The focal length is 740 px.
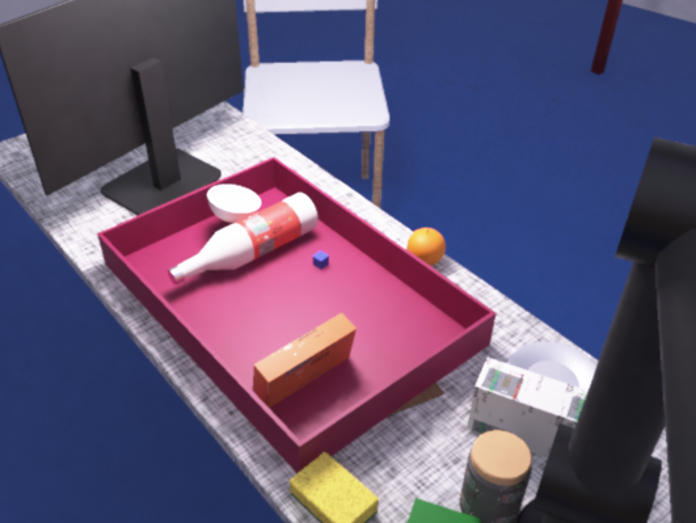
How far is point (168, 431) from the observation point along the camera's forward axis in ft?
6.223

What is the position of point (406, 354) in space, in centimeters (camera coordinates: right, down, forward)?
(9.7, 15.3, 121.5)

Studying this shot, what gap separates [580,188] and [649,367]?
2.175 m

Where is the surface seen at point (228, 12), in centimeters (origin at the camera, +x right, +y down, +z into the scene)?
(-24.6, -51.4, 152.7)

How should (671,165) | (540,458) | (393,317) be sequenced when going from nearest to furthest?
(671,165)
(540,458)
(393,317)

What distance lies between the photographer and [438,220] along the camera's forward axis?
8.495 ft

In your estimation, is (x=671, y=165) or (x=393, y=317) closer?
(x=671, y=165)

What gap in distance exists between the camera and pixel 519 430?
1060mm

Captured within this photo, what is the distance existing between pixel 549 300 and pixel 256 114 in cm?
106.0

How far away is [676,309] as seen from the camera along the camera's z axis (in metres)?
0.565

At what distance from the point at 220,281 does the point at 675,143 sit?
0.899 metres

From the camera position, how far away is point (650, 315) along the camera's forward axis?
2.147 feet

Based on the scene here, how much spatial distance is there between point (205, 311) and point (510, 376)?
0.538 m

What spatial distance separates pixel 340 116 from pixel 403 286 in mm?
1009

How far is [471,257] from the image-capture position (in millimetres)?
2441

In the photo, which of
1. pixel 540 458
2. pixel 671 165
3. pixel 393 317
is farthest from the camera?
pixel 393 317

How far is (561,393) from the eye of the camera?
1036 mm

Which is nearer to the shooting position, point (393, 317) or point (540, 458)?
point (540, 458)

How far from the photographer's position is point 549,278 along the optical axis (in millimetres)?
2368

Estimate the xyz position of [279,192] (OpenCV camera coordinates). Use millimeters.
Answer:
(-144, -147, 1559)

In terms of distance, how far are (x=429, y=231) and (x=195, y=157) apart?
23.22 inches

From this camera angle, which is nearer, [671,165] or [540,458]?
[671,165]

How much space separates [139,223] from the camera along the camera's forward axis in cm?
137.7
